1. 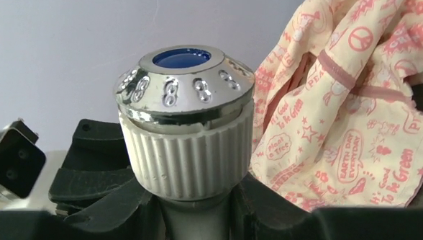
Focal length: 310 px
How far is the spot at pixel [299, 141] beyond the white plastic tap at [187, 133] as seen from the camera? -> Around 40.0 cm
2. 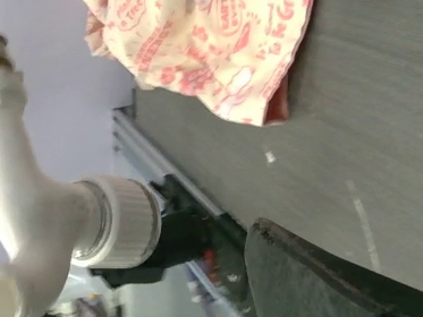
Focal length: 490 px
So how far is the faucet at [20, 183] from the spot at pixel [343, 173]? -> Around 29.4 cm
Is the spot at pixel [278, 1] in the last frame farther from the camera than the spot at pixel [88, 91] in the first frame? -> No
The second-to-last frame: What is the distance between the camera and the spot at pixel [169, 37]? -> Around 66.5 cm
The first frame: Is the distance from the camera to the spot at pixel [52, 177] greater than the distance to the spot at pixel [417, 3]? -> No
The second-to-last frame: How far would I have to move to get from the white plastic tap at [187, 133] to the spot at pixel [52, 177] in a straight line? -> Around 20.3 cm
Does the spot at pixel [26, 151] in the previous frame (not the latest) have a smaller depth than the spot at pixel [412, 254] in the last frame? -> Yes
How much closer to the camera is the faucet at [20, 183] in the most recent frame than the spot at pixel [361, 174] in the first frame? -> 26.6 cm
